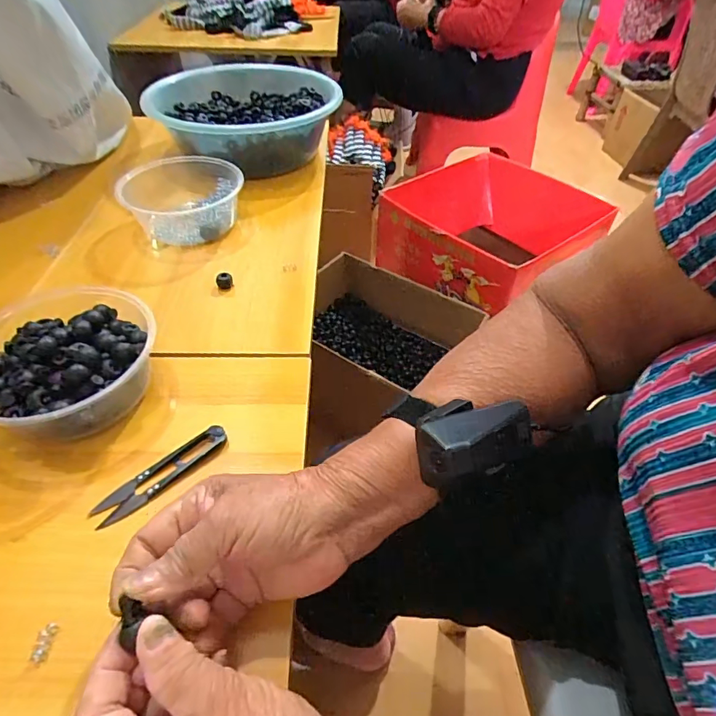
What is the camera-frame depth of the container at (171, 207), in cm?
57.1
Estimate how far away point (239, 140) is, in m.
0.643
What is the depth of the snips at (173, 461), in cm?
33.7
